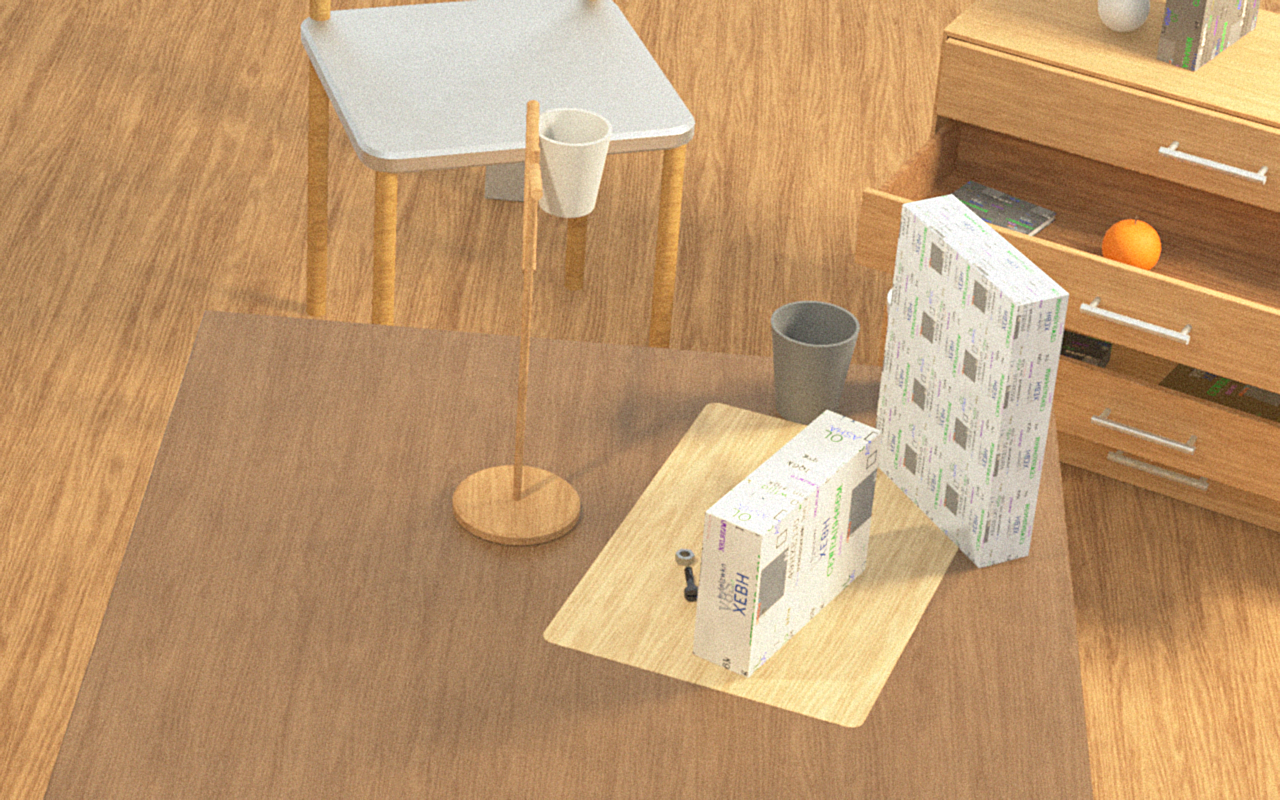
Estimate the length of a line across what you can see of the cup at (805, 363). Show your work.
Actual size ~ 7.6 cm
Edges: (773, 363), (849, 363)
Size in the image = 849 - 773 = 76 px
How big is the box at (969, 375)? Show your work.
Actual size ~ 30.5 cm
Edges: (949, 537), (988, 226)
Size in the image = sqrt((988 - 949)**2 + (537 - 226)**2) = 313 px
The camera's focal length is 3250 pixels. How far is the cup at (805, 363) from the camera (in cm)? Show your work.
Depth = focal length * actual size / size in the image = 3250 * 7.6 / 76 = 325.0 cm
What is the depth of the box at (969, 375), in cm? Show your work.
Depth = focal length * actual size / size in the image = 3250 * 30.5 / 313 = 316.7 cm
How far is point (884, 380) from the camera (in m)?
3.160
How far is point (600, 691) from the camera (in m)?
2.871
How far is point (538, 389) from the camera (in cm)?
328.9
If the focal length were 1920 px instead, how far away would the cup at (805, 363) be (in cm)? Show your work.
Depth = focal length * actual size / size in the image = 1920 * 7.6 / 76 = 192.0 cm
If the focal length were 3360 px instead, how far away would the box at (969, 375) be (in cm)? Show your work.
Depth = focal length * actual size / size in the image = 3360 * 30.5 / 313 = 327.4 cm
